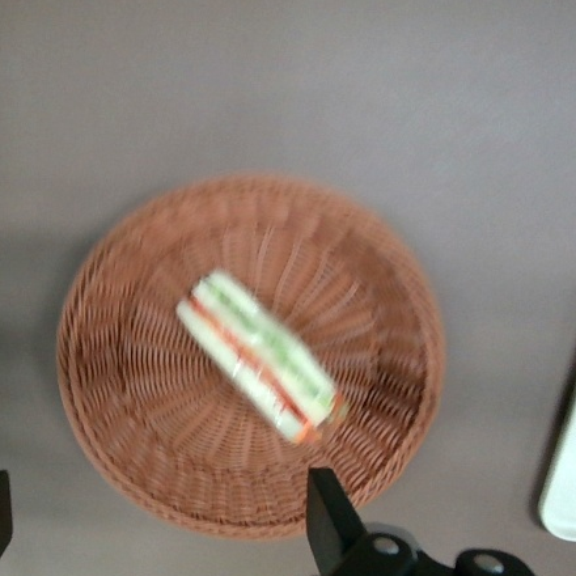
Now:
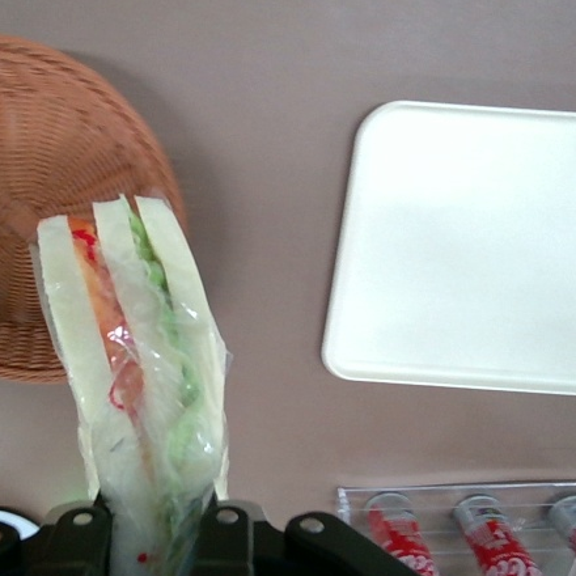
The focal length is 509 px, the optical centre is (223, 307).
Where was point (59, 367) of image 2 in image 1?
[267, 522]
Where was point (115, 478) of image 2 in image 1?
moved
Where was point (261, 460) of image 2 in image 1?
out of view
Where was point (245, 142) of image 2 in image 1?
[489, 287]
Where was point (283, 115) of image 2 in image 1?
[532, 264]
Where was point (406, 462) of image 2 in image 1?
out of view
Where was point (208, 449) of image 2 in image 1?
moved
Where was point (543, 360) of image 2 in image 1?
out of view
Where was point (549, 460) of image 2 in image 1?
out of view
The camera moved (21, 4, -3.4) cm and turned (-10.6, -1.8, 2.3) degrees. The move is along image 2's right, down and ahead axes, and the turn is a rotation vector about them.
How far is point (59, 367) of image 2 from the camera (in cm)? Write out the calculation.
In image 1: (267, 522)
Lens distortion: small
With the camera's turn undone = (267, 522) rotated by (10.6, 1.8, -2.3) degrees = (287, 416)
Shift in x = 287 − 59 = 228 px
Pixels from centre = 287 − 223 = 64 px
Depth = (focal length × move right − pixels from centre × move ahead) ÷ shift = (509 × 21 − 64 × (-3.4)) ÷ 228 = (10689 − (-217.6)) ÷ 228 = 10906.6 ÷ 228 = 47.8 cm
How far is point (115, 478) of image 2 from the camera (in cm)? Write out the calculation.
In image 1: it moved, so can't triangulate
Depth by eye ≈ 12.0 cm
